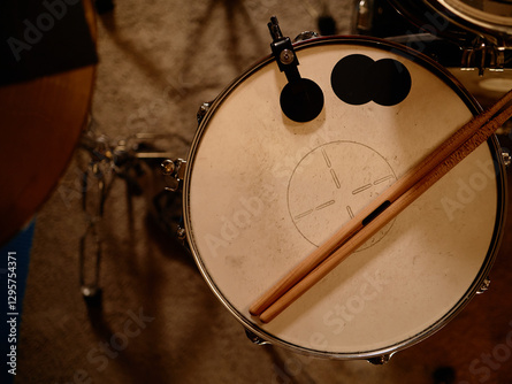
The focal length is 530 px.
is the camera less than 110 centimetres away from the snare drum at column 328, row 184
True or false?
True
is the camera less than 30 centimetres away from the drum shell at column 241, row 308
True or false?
False
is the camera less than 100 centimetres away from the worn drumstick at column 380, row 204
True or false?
True
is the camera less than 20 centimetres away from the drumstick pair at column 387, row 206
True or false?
False
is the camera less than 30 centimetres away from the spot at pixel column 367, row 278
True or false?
False
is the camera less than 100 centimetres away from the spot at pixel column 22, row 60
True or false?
True
